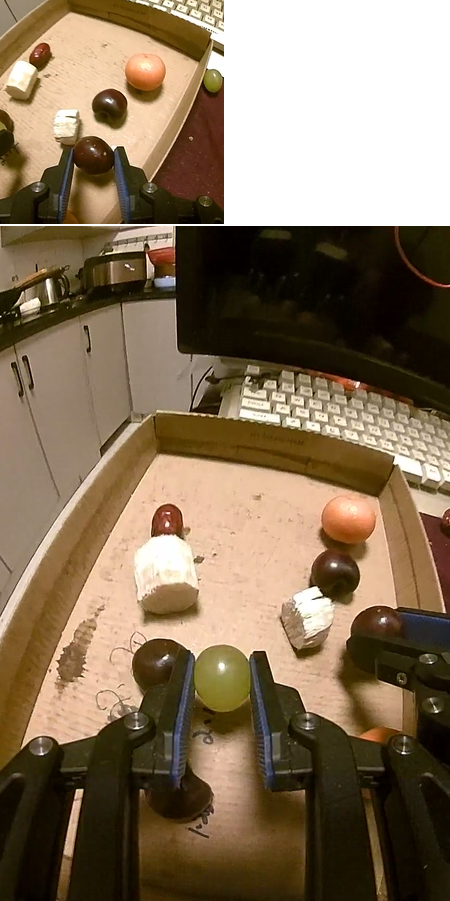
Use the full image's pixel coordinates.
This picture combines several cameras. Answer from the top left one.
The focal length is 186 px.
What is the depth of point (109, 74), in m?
0.18
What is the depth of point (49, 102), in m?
0.18
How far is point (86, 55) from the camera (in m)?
0.20
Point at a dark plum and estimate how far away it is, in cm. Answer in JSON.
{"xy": [94, 155], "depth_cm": 10.7}
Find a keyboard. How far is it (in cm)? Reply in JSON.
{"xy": [215, 7], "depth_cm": 17.7}
